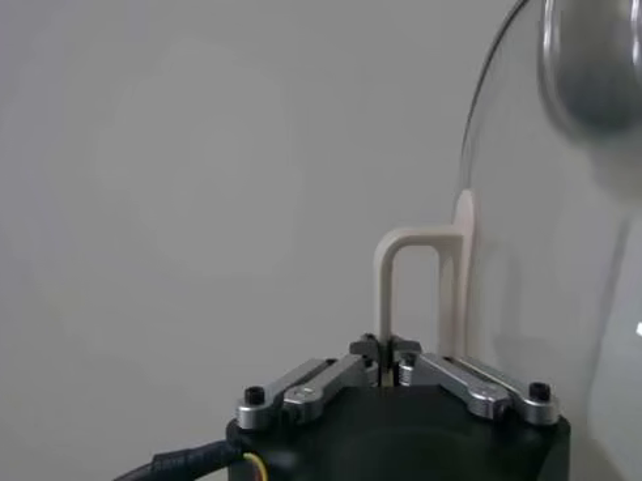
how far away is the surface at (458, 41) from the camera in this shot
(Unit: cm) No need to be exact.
52 centimeters
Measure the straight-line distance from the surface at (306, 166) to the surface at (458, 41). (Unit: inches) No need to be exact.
10 inches
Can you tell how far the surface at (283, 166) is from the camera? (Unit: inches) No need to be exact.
24 inches
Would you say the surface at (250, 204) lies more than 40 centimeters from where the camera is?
yes
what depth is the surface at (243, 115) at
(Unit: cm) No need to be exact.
60 centimeters
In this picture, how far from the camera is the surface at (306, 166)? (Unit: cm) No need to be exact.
59 centimeters
